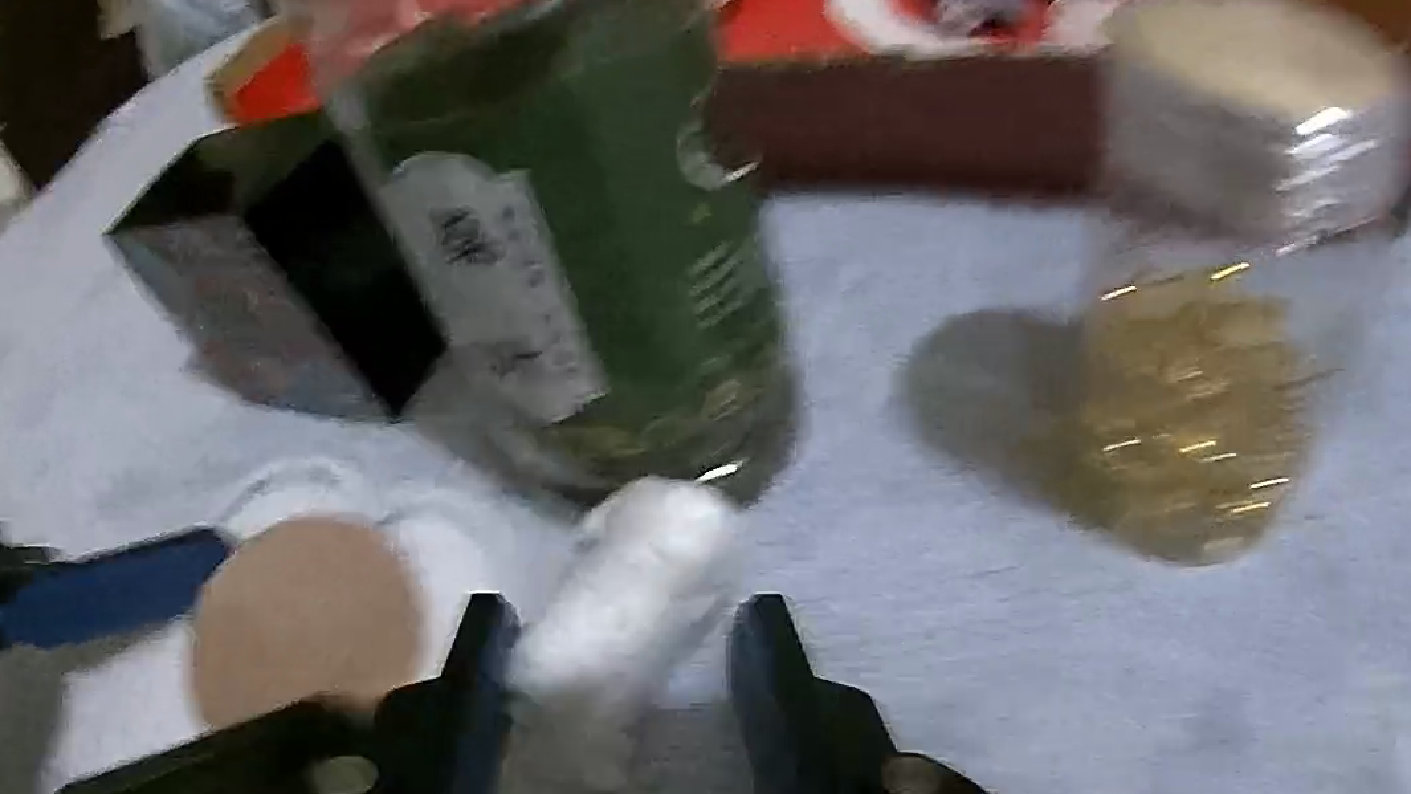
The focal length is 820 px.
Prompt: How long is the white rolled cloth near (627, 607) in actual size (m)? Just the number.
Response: 0.040

